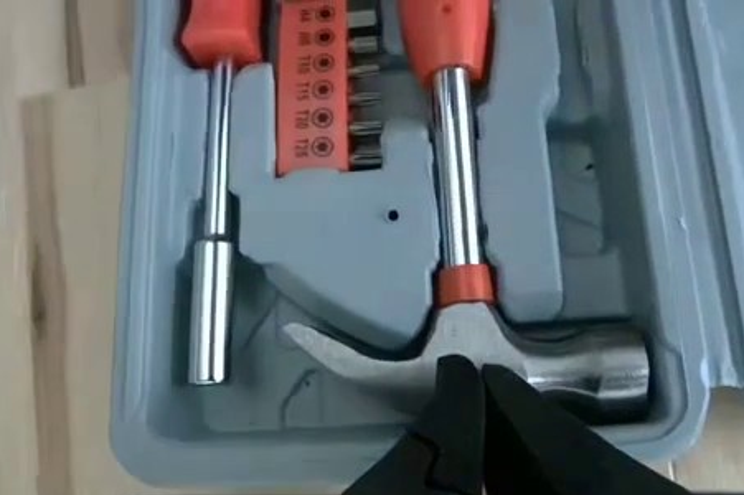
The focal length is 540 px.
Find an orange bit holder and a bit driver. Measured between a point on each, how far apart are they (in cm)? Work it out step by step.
Orange bit holder: pixel (327, 89), depth ~ 11.9 cm
Bit driver: pixel (211, 216), depth ~ 11.4 cm
Difference across the image ~ 3.7 cm
Depth difference = 11.9 - 11.4 = 0.5 cm
Straight-line distance = sqrt(difference across the image**2 + depth difference**2) = sqrt(3.7**2 + 0.5**2) = 3.7 cm
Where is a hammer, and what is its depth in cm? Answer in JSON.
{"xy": [459, 248], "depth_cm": 11.0}
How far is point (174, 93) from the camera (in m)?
0.116
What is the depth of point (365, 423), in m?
0.107
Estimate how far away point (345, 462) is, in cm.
9.9
